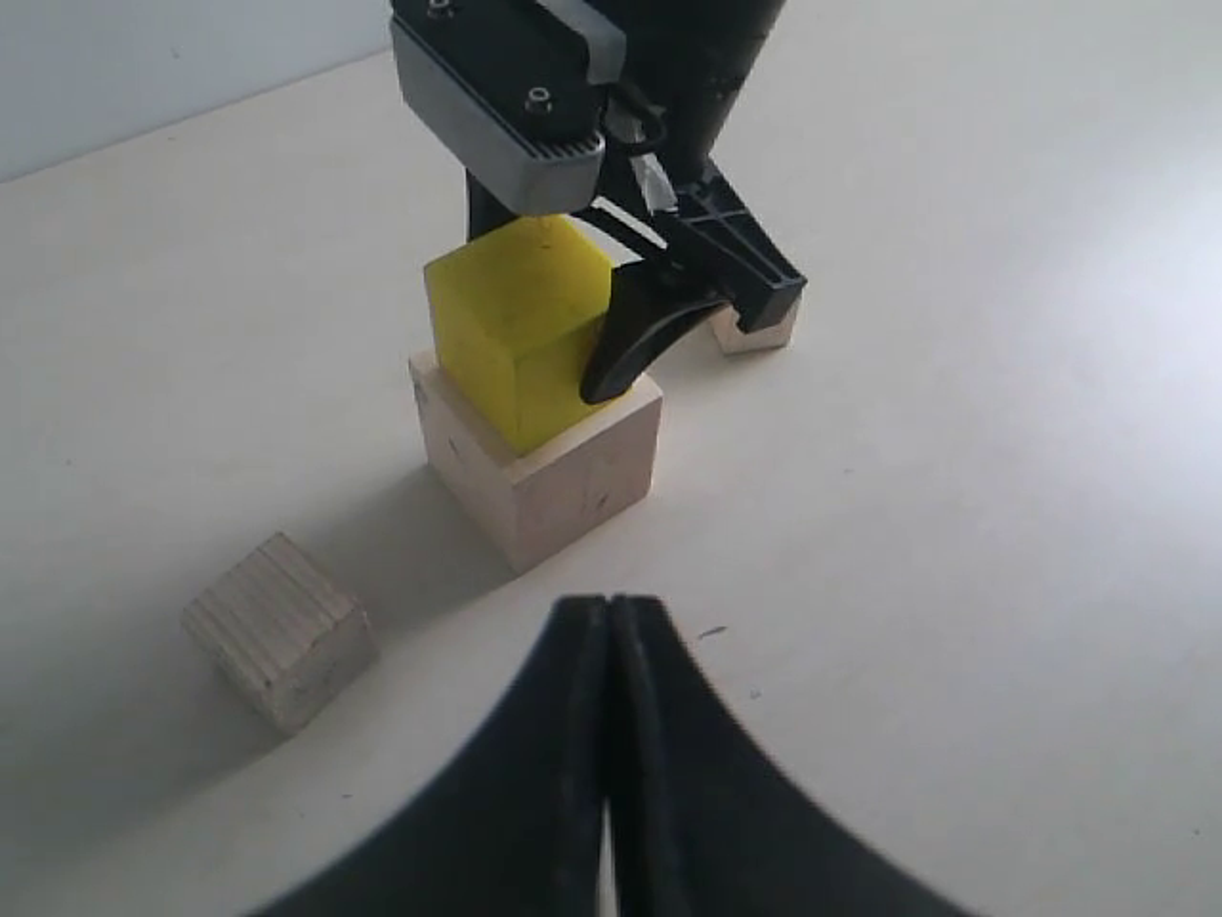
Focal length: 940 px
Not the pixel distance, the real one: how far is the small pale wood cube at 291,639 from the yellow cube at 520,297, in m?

It's about 0.155 metres.

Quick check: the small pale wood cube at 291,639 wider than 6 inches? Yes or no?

No.

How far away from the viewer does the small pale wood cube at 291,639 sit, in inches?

14.0 inches from the camera.

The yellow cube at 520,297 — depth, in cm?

34.3 centimetres or so.

